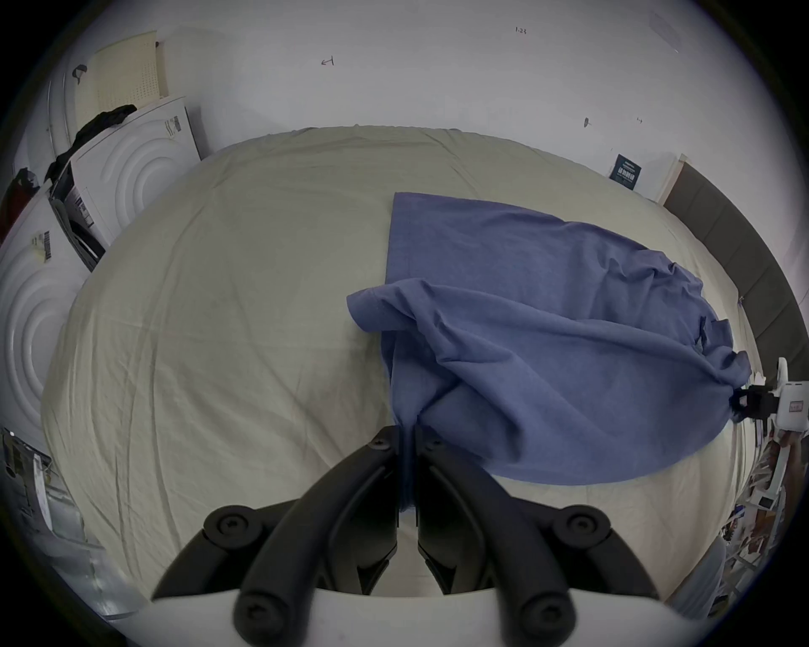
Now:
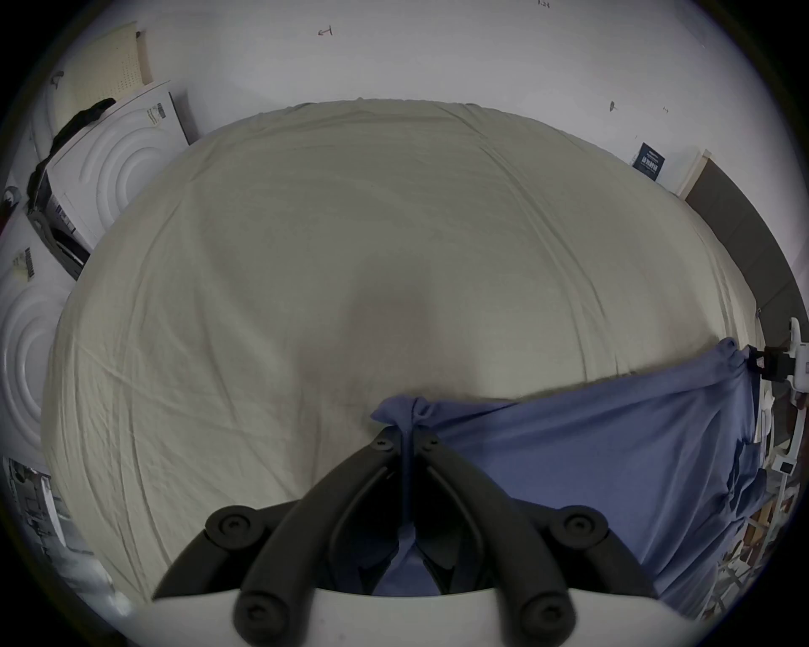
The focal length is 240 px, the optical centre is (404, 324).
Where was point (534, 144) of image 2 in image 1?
[502, 160]
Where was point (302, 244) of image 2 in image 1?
[309, 230]
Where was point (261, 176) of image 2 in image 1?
[275, 186]
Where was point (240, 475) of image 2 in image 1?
[247, 372]
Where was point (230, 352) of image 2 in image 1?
[253, 293]
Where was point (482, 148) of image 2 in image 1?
[452, 165]
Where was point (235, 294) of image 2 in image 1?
[259, 260]
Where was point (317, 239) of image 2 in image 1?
[320, 226]
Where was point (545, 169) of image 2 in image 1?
[505, 179]
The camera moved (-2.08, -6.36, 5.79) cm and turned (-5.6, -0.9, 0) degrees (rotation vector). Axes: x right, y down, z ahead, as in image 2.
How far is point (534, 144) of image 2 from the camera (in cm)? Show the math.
Match in image 1: (502, 160)
Lens distortion: too large to triangulate
Depth ~ 32.3 cm
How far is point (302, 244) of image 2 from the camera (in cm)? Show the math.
Match in image 1: (309, 230)
Lens distortion: too large to triangulate
Depth ~ 16.8 cm
